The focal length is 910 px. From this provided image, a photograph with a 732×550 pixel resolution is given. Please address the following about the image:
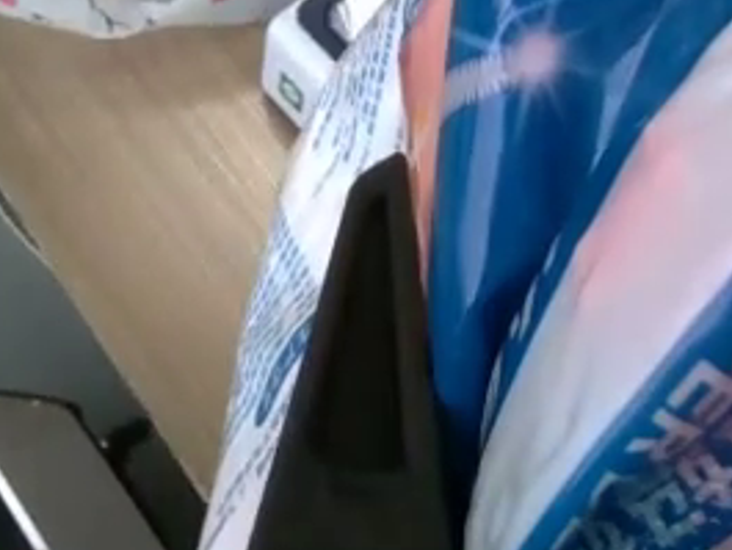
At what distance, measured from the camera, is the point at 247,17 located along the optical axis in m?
0.476

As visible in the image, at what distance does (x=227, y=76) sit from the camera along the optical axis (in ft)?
1.572

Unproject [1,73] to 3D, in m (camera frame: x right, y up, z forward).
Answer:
(-0.191, 0.106, 0.470)

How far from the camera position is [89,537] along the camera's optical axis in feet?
2.884

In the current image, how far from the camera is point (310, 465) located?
76 mm

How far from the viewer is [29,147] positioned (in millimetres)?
455

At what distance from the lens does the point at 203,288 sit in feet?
1.424

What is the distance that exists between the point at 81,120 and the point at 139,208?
2.39 inches

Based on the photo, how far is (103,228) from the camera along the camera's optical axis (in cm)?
44.2

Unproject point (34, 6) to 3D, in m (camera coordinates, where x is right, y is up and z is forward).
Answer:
(-0.158, 0.128, 0.425)

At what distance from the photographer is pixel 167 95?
1.549 feet

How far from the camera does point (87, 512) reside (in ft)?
2.922

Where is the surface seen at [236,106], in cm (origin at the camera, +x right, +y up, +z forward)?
(-6.8, 8.9, 47.3)
